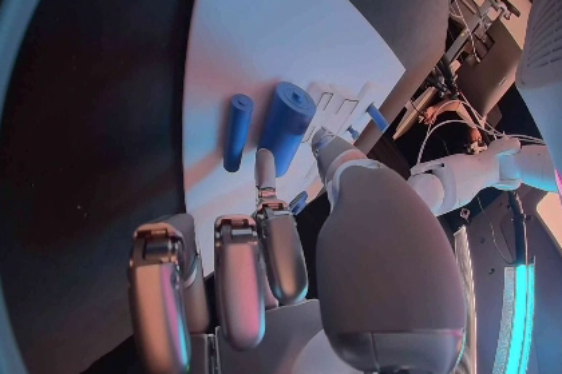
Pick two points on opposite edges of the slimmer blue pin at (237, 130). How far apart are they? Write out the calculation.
Physical size ≈ 4.9 cm
Edge pixels: (232, 172), (243, 95)
Size in pixels = sqrt((243 - 232)^2 + (172 - 95)^2) = 78 px
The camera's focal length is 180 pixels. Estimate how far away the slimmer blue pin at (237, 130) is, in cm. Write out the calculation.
Depth = focal length * physical size / size in pixels = 180 * 4.9 / 78 = 11.3 cm
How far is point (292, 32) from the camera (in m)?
0.10
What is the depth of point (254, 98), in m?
0.12
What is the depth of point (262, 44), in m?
0.09
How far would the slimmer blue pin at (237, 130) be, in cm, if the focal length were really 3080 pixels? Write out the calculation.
Depth = focal length * physical size / size in pixels = 3080 * 4.9 / 78 = 193.5 cm
